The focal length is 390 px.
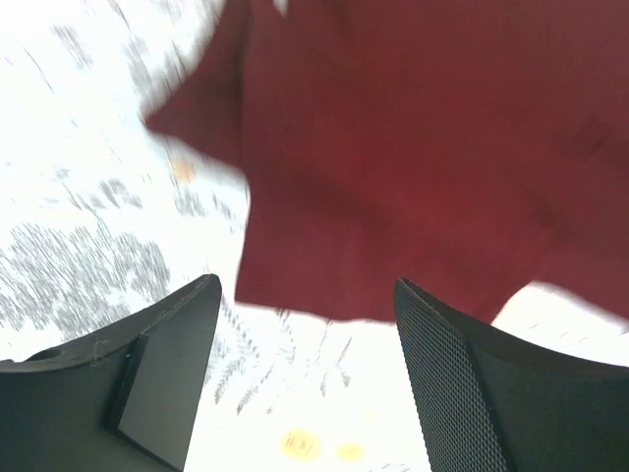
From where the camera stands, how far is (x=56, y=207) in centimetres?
23.9

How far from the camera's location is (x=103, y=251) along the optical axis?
0.249 m

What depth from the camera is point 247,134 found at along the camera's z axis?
0.232 metres

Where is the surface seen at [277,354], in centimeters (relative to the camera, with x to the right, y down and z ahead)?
(-2.1, 8.2, 27.7)

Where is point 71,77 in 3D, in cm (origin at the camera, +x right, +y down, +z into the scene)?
(-13.5, -9.3, 21.8)

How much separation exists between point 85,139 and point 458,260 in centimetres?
24.7

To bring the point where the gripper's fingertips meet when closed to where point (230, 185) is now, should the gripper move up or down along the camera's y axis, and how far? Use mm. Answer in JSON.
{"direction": "up", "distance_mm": 52}

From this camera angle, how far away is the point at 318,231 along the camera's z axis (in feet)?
0.816

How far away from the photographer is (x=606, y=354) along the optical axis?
0.289 meters

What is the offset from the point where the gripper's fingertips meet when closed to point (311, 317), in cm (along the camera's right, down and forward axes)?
(0.4, 3.6, 12.0)

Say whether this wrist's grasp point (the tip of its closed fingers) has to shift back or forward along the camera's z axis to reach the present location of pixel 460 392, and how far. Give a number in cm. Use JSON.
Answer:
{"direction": "back", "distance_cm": 6.6}

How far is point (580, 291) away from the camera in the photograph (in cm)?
27.2

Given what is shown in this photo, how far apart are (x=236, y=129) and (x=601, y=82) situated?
8.72 inches

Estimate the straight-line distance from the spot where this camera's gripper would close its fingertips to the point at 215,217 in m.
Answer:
0.116

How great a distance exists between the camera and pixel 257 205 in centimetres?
24.4

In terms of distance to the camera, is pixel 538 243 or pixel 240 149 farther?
pixel 538 243

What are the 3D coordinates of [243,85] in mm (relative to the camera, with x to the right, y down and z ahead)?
(-37, -90, 224)

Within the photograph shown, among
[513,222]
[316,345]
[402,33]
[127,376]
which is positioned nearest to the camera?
[127,376]

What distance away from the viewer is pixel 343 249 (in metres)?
0.253

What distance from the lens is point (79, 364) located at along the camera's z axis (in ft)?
0.213

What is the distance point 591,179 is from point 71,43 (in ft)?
1.063

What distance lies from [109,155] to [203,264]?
0.087 m

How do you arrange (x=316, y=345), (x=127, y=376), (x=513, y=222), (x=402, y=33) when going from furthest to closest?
(x=316, y=345) > (x=513, y=222) > (x=402, y=33) > (x=127, y=376)

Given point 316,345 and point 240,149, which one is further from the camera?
point 316,345

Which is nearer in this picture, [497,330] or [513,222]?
[497,330]

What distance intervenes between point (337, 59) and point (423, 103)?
0.057 meters
